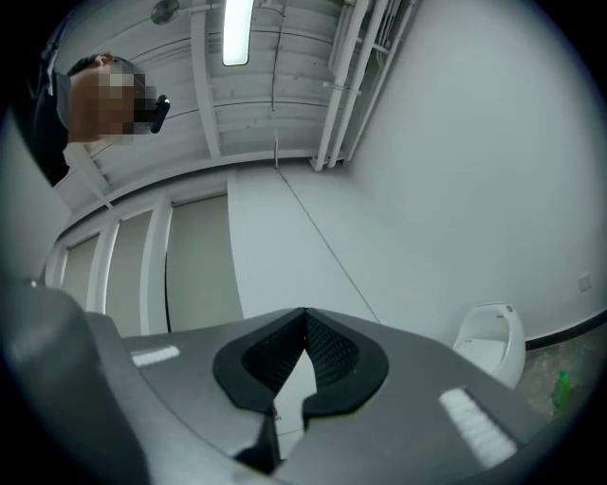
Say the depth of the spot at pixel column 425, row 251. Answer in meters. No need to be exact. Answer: 1.06 meters.
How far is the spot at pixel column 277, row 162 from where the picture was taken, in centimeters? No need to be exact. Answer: 149 centimeters.
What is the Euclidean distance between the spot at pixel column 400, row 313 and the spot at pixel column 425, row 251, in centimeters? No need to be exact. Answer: 57 centimeters.
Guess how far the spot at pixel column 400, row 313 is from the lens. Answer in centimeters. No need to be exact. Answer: 95 centimeters.
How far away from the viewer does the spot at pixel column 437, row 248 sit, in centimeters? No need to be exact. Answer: 94 centimeters.
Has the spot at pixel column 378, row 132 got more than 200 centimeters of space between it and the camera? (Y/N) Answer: N.
